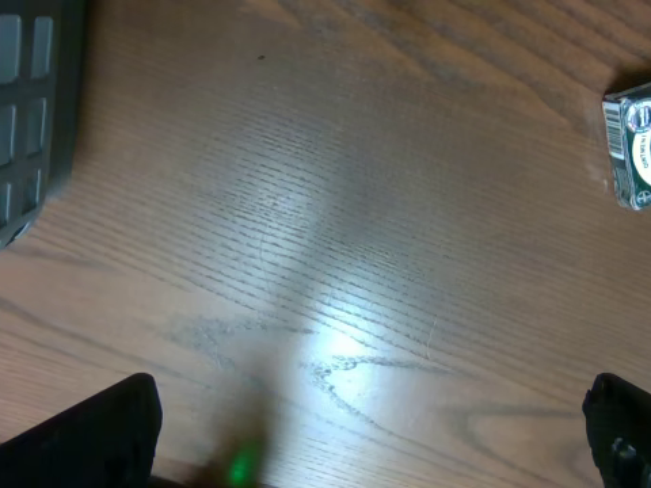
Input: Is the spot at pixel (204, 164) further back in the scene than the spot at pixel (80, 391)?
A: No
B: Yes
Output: A
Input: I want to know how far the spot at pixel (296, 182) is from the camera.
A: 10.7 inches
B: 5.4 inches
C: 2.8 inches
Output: A
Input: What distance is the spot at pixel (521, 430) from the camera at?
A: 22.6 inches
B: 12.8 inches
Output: B
